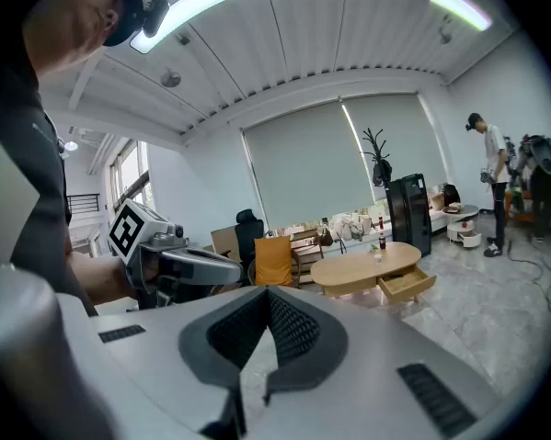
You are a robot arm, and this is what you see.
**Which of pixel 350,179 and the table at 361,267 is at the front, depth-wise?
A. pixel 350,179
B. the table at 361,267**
B. the table at 361,267

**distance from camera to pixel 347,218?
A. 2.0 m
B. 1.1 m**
A. 2.0 m

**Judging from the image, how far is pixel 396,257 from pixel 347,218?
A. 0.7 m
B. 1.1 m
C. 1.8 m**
B. 1.1 m

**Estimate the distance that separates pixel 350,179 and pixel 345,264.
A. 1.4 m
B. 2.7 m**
A. 1.4 m

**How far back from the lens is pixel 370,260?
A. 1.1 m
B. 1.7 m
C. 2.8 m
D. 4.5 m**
A. 1.1 m

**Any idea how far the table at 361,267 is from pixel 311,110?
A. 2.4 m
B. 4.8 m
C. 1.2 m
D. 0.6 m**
A. 2.4 m

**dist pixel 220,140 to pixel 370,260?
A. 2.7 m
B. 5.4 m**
A. 2.7 m

